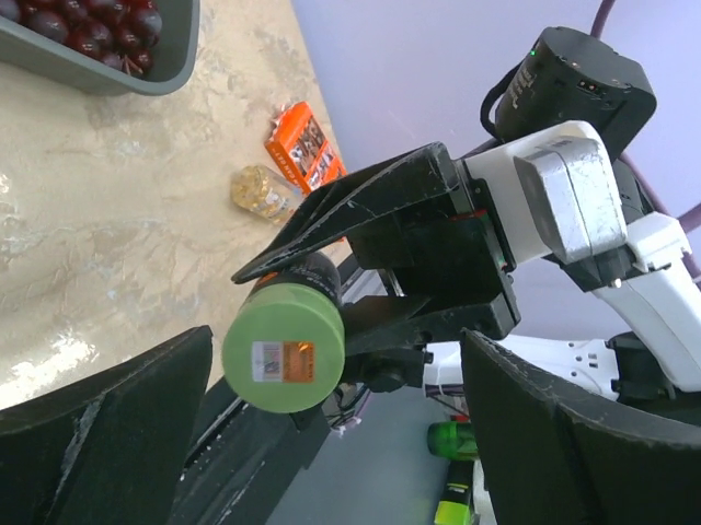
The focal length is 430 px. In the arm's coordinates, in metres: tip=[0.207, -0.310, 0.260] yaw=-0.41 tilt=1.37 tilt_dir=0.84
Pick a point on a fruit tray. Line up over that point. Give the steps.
Fruit tray: at (27, 49)
Where the gripper would land: (246, 346)
Offset right in the picture ≈ -0.056 m
Offset up in the picture ≈ 0.186 m
Picture right, in the arm's axes = (cos(yaw), sin(yaw)) = (cos(-0.41), sin(-0.41)) = (0.917, -0.399)
Picture up, in the arm's axes = (-sin(yaw), cos(yaw)) = (0.399, 0.917)
Move = offset right * picture right + offset up * picture up = -0.056 * (0.917, -0.399) + 0.186 * (0.399, 0.917) = (0.023, 0.193) m
New position = tip + move = (0.207, -0.310) + (0.023, 0.193) = (0.230, -0.117) m
Distance to move = sqrt(0.023^2 + 0.193^2) = 0.194 m
Lined up to begin with (within 0.02 m)? 0.194 >= 0.02, so no
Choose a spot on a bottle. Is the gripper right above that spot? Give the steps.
Bottle: at (261, 190)
Where the gripper would land: (246, 346)
Offset right in the picture ≈ 0.161 m
Offset up in the picture ≈ 0.199 m
Picture right, in the arm's axes = (cos(yaw), sin(yaw)) = (cos(-0.41), sin(-0.41)) = (0.917, -0.399)
Picture up, in the arm's axes = (-sin(yaw), cos(yaw)) = (0.399, 0.917)
Move = offset right * picture right + offset up * picture up = 0.161 * (0.917, -0.399) + 0.199 * (0.399, 0.917) = (0.227, 0.118) m
New position = tip + move = (0.207, -0.310) + (0.227, 0.118) = (0.434, -0.192) m
Distance to move = sqrt(0.227^2 + 0.118^2) = 0.256 m
Lined up (within 0.02 m)? 0.256 >= 0.02, so no
